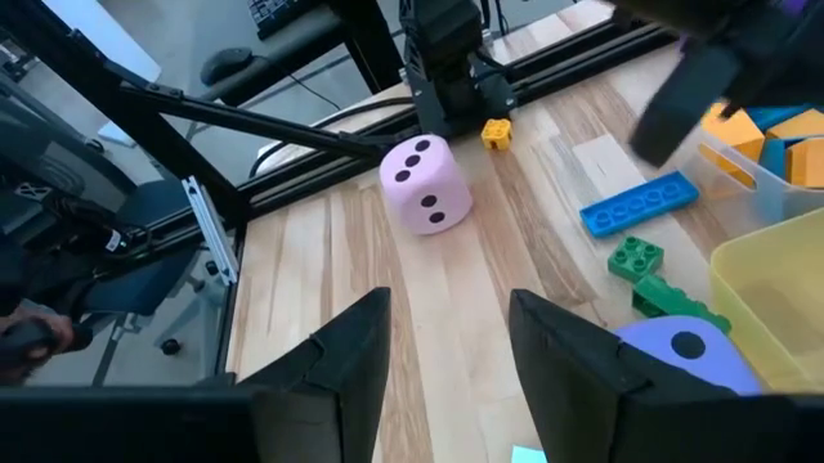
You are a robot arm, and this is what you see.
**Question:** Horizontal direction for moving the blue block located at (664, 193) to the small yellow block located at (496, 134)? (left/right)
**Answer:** left

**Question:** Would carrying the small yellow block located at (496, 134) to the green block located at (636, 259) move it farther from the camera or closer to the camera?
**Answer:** closer

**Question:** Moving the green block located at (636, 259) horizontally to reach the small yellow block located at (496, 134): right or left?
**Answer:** left

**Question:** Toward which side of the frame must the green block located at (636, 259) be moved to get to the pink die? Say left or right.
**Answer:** left

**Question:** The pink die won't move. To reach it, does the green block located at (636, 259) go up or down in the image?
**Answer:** up

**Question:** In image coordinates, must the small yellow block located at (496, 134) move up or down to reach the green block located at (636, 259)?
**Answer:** down

